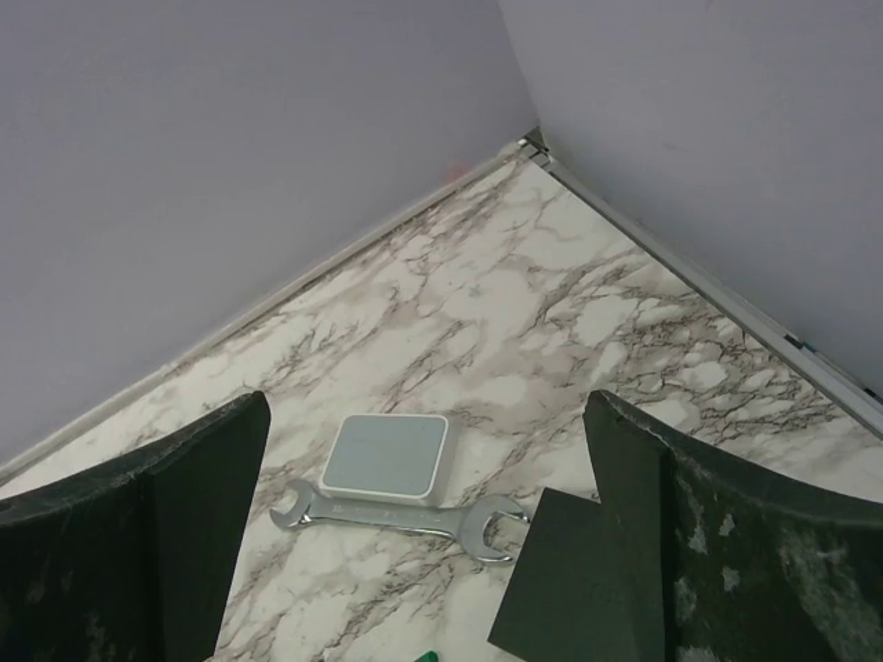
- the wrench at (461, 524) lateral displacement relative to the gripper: right by 0.017 m
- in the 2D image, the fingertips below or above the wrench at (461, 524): above
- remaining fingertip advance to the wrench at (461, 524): 0.064 m
